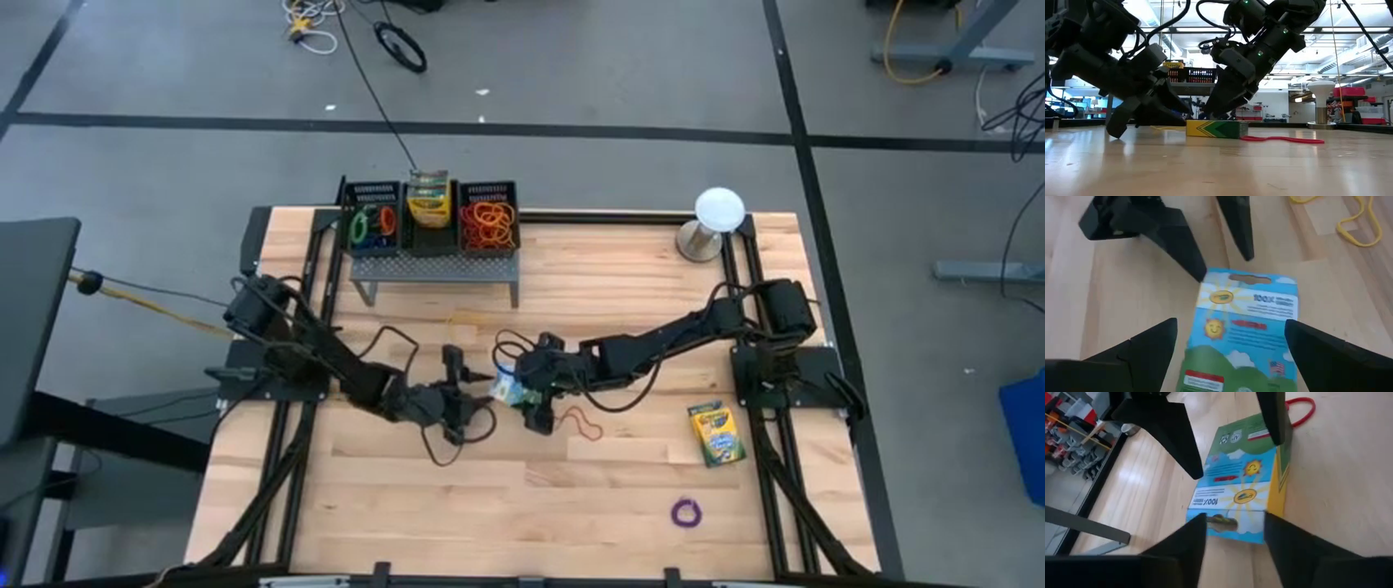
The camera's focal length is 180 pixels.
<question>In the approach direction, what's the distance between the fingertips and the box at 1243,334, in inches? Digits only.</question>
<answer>0.3</answer>
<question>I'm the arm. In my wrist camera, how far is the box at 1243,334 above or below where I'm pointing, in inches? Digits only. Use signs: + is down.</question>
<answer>0.5</answer>
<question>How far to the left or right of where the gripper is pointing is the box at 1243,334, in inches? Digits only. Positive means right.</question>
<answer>0.3</answer>
